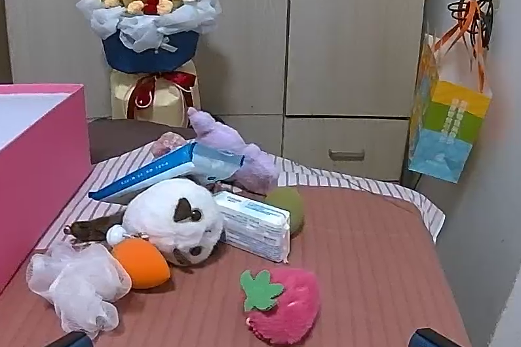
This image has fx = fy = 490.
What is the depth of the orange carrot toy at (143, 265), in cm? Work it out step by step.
True span ≈ 4.5 cm
Edge pixels: (127, 238), (156, 286)
Span in pixels = √((156 - 127)² + (286 - 238)²) = 56 px
Depth = focal length × true span / span in pixels = 490 × 4.5 / 56 = 39.4 cm
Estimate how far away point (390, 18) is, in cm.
110.2
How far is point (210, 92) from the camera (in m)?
1.180
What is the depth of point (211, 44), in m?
1.118
